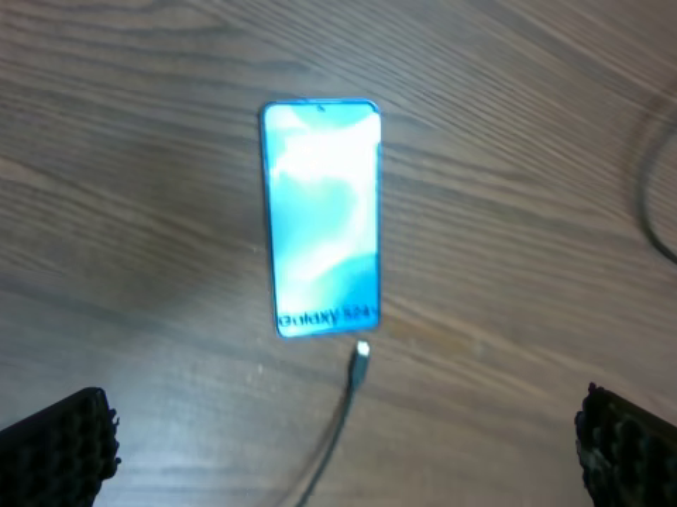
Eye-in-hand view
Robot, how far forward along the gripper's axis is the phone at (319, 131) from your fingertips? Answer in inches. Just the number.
8.8
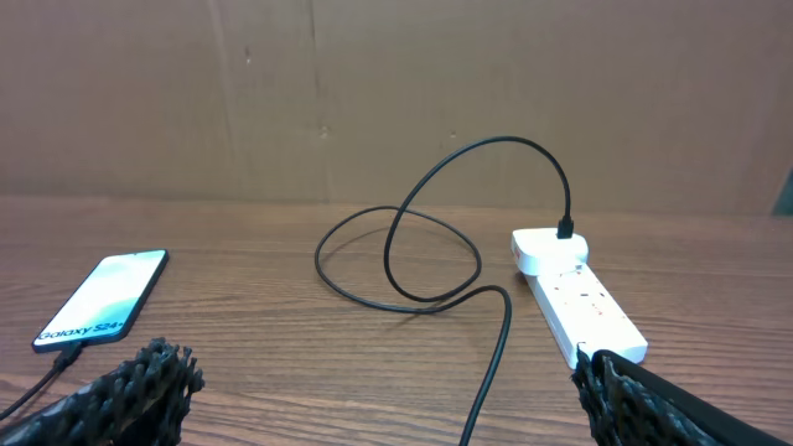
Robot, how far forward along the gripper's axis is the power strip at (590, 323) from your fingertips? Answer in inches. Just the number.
7.9
